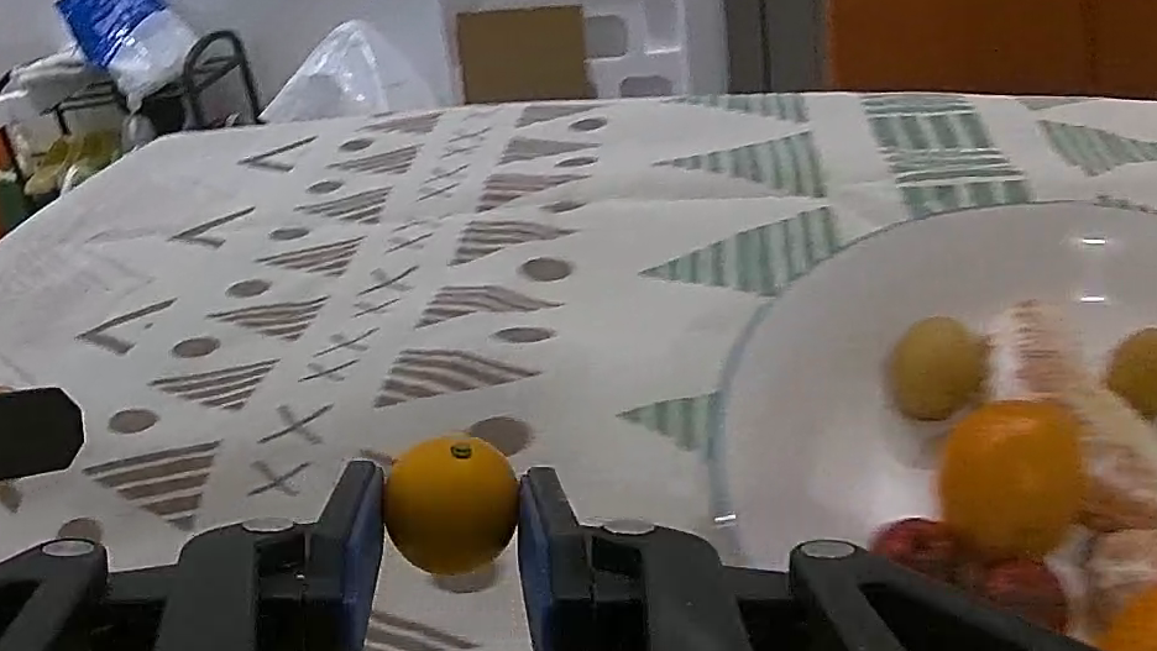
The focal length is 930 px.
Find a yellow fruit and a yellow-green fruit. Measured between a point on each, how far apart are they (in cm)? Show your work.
Yellow fruit: at (448, 494), depth ≈ 13.2 cm
Yellow-green fruit: at (936, 372), depth ≈ 21.8 cm
Offset across the image ≈ 12.7 cm
Depth offset = 21.8 - 13.2 = 8.6 cm
Distance = sqrt(offset across the image^2 + depth offset^2) = sqrt(12.7^2 + 8.6^2) = 15.3 cm
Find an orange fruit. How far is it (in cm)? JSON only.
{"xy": [1011, 461], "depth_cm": 16.8}
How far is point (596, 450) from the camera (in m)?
0.248
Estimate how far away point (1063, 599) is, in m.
0.150
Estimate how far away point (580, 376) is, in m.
0.275
